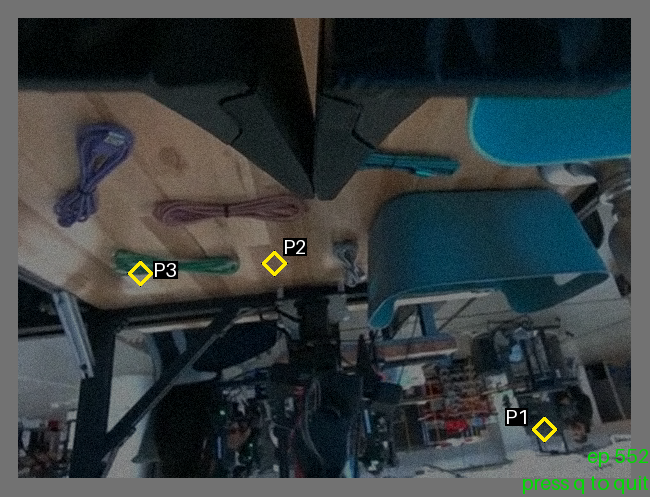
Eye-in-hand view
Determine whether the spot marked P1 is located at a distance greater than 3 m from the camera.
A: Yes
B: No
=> A
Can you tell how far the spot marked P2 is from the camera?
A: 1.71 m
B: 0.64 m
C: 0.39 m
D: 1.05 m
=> B
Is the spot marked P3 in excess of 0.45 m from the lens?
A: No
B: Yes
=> B
